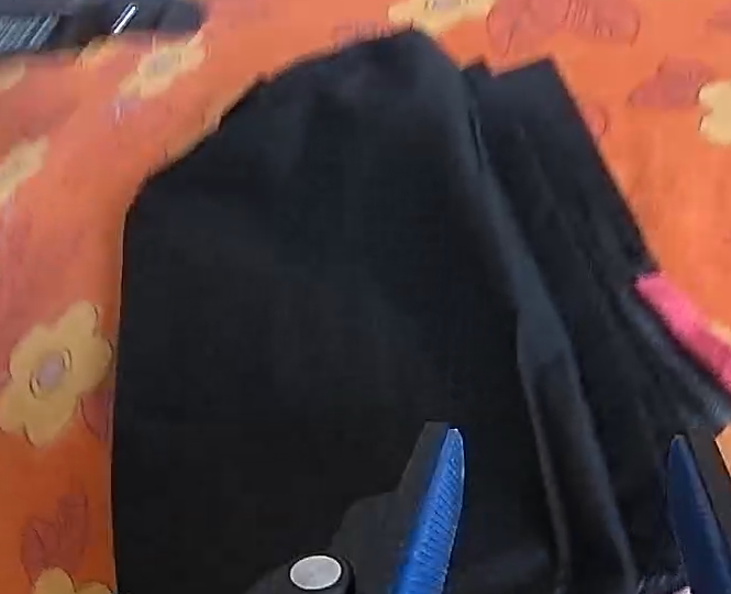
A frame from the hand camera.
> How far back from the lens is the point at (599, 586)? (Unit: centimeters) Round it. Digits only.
14
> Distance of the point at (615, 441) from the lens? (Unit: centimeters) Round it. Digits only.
16
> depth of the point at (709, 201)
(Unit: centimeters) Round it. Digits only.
24
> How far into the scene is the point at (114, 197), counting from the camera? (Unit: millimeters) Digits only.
361
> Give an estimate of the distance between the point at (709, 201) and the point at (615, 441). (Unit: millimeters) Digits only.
131
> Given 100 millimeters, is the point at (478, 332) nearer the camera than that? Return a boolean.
false
